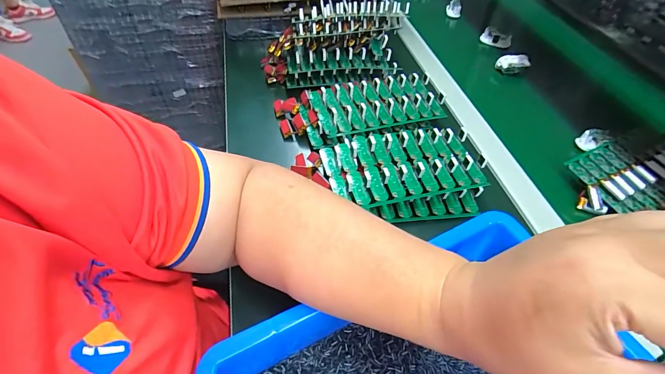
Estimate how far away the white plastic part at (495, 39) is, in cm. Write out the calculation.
Endpoints: (480, 35), (510, 45)
Actual size: about 6.5 cm
Size in pixels = sqrt((510 - 480)^2 + (45 - 35)^2) = 32 px
Focal length: about 330 px
Distance from the camera = focal length * actual size / size in pixels = 330 * 6.5 / 32 = 67.0 cm
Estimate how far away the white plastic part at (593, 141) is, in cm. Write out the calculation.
Endpoints: (577, 147), (607, 130)
Actual size: about 5.0 cm
Size in pixels = sqrt((607 - 577)^2 + (147 - 130)^2) = 34 px
Distance from the camera = focal length * actual size / size in pixels = 330 * 5.0 / 34 = 48.5 cm
